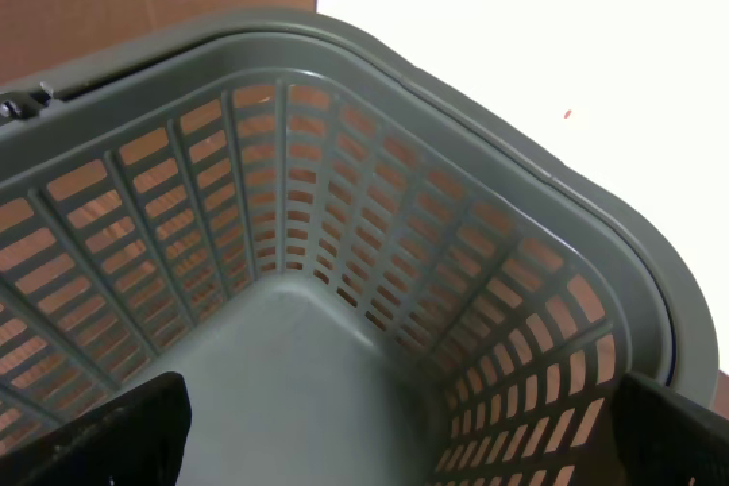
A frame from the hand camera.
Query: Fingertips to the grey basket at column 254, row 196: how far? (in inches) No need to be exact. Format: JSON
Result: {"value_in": 10}
